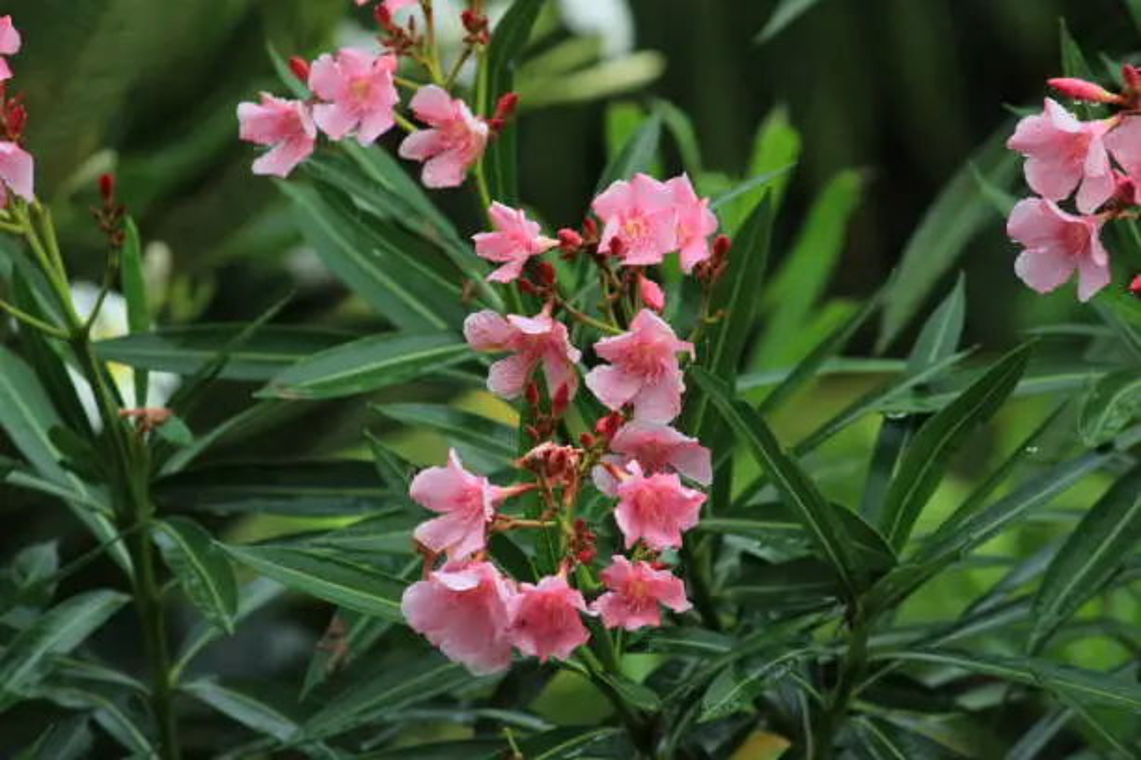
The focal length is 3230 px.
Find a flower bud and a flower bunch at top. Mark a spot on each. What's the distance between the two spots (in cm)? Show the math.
Flower bud: at (1082, 90), depth ~ 109.5 cm
Flower bunch at top: at (582, 462), depth ~ 108.9 cm
Difference across the image ~ 21.1 cm
Depth difference = 109.5 - 108.9 = 0.6 cm
Distance = sqrt(difference across the image**2 + depth difference**2) = sqrt(21.1**2 + 0.6**2) = 21.1 cm
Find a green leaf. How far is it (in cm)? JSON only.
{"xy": [213, 339], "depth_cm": 135.0}
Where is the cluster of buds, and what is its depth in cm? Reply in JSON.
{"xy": [109, 211], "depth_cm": 126.1}
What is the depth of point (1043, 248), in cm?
110.7
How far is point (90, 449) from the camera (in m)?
1.30
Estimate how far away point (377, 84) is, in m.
1.17
